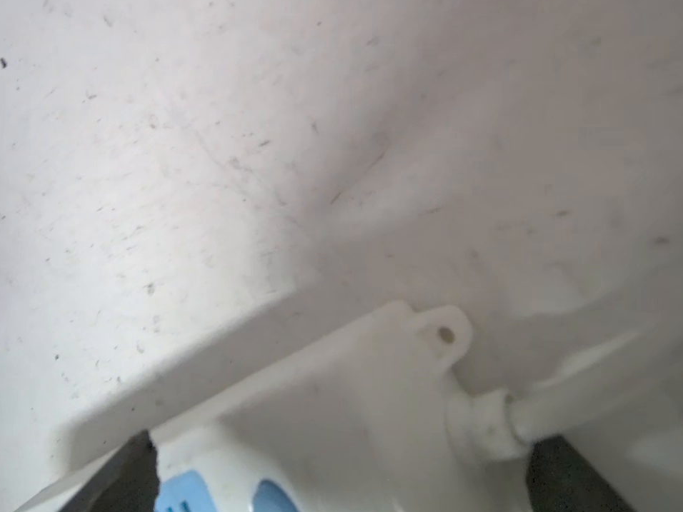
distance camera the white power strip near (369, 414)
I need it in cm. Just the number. 9.2
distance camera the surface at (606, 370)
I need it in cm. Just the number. 9.3
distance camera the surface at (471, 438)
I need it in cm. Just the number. 10.0
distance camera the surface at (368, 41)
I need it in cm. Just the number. 10.0
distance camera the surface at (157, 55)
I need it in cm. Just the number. 13.2
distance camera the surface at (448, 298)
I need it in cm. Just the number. 10.7
